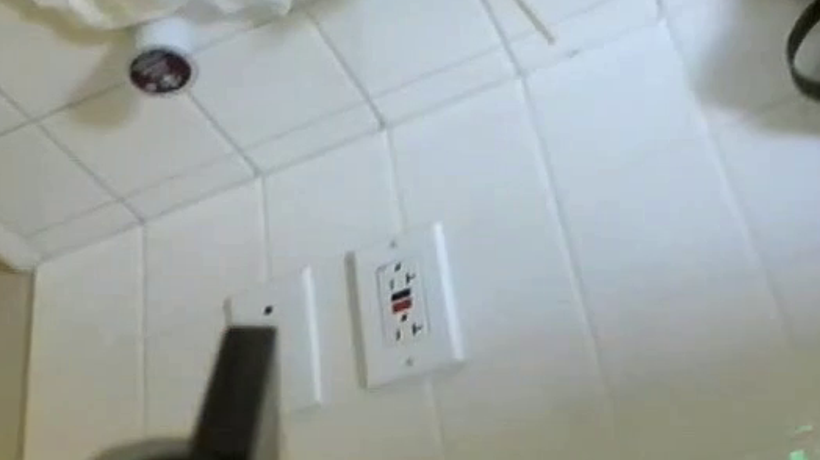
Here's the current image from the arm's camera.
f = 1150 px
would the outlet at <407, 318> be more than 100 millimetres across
no
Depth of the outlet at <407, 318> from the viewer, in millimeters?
778 millimetres
